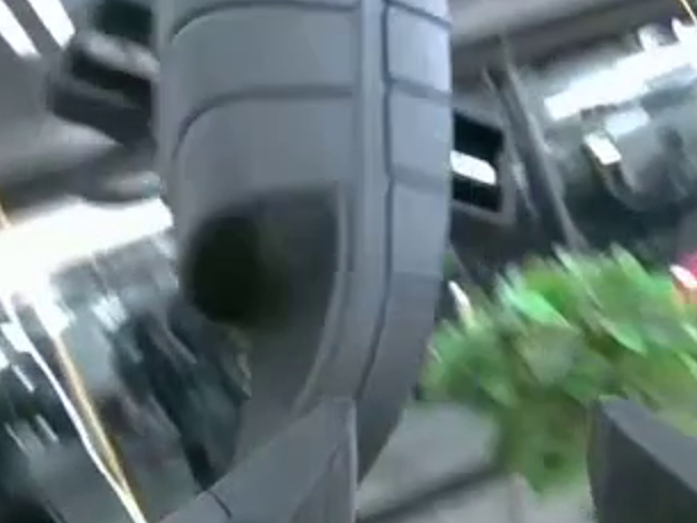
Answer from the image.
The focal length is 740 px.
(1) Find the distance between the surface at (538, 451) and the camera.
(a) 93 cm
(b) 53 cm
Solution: (b)
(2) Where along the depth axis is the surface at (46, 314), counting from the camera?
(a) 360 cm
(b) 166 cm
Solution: (a)
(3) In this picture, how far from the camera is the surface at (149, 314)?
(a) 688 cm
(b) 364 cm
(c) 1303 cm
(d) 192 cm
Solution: (b)
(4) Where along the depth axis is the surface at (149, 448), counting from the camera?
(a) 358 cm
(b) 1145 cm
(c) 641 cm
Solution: (a)
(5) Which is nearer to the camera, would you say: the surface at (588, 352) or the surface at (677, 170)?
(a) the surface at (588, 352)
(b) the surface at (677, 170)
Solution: (a)
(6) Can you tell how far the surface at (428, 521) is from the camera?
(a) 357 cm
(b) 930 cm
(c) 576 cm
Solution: (a)
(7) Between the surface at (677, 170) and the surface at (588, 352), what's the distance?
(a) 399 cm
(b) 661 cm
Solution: (a)
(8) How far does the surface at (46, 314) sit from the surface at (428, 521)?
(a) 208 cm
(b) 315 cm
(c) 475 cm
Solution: (a)
